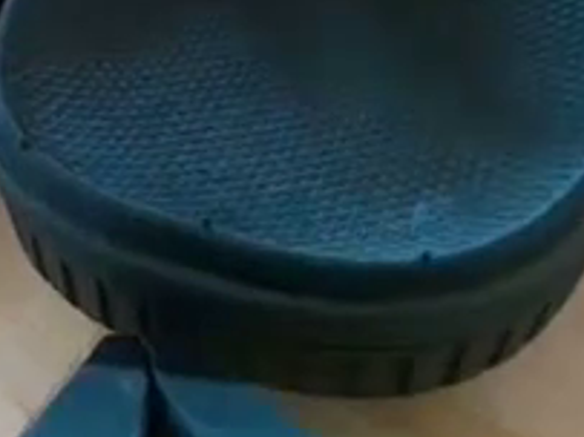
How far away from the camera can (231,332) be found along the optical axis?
4.24 inches

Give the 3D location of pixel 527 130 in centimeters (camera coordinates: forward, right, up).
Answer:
(11.0, 2.5, 1.0)

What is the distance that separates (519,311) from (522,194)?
0.013 m

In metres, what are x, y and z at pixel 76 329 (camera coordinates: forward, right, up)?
(0.136, -0.032, -0.017)

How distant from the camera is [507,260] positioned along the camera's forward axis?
10.4 cm

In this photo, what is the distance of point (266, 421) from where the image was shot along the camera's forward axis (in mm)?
82

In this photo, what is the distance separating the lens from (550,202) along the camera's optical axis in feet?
0.347

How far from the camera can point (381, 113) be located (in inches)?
4.38

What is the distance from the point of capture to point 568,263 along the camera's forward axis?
0.109 meters

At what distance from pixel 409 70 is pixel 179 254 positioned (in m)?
0.035

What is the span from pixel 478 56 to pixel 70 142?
0.048 meters

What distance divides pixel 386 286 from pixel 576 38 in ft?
0.123

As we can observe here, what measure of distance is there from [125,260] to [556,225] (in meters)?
0.045

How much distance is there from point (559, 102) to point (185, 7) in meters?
0.044

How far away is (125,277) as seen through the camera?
0.105m

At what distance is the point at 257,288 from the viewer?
0.337 feet

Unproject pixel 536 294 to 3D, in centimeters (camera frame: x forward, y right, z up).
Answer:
(10.9, 2.5, -0.8)

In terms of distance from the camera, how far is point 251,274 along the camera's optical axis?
10.2 cm
